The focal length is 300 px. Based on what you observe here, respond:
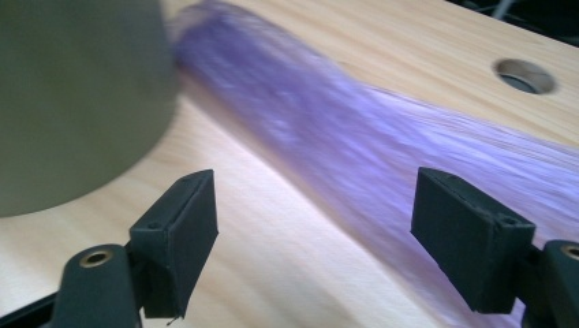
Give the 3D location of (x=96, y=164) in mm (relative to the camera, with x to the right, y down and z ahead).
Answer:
(-101, 0, 154)

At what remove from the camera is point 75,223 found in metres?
0.15

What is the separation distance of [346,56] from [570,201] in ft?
0.60

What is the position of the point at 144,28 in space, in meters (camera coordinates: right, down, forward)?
(-0.072, -0.068, 0.147)

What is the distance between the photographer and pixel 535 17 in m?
1.54

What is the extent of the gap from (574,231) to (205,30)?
0.986 ft

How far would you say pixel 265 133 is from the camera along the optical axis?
19.6cm

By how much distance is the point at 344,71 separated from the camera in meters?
0.24

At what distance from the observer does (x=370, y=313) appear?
133mm

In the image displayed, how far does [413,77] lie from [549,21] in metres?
1.91

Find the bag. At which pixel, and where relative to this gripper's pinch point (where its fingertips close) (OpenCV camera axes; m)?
[383,148], offset (0.052, -0.017, 0.081)

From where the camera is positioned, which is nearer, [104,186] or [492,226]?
[492,226]

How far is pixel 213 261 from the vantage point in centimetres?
14.4

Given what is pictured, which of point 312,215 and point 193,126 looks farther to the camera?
point 193,126

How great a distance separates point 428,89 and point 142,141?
208 mm

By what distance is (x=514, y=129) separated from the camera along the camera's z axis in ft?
0.69

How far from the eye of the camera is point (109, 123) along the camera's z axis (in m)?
0.15

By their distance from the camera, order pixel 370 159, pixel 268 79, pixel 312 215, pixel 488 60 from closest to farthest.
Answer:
pixel 312 215 < pixel 370 159 < pixel 268 79 < pixel 488 60
